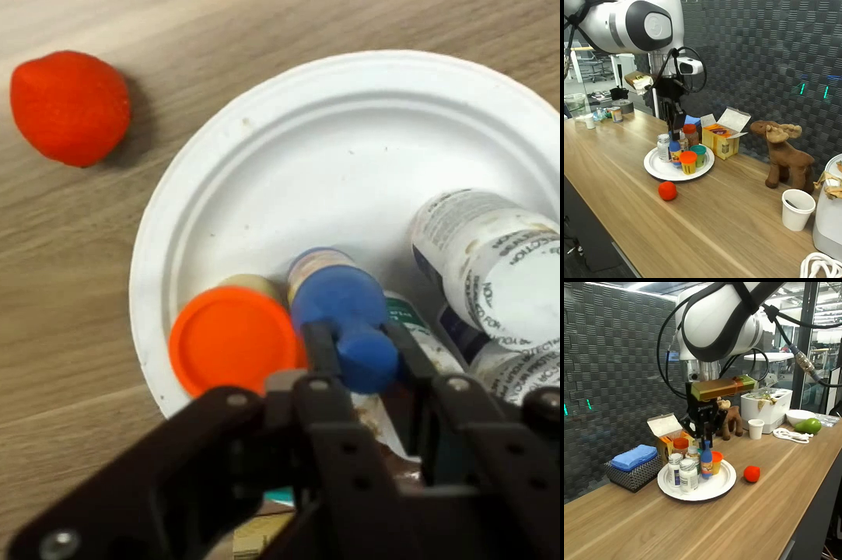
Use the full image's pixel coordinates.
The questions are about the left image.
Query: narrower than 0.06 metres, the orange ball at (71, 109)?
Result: yes
